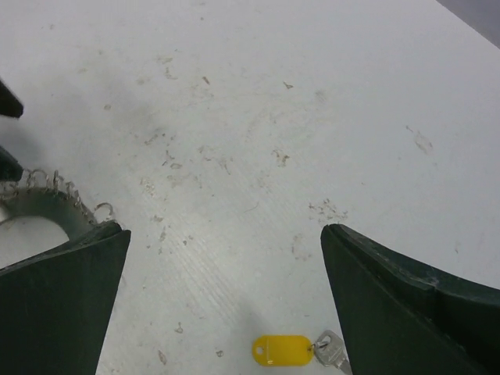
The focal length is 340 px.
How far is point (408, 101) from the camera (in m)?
0.393
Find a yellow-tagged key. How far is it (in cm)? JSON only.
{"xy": [280, 351], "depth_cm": 26.8}
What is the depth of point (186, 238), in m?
0.301
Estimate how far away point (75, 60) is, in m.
0.374
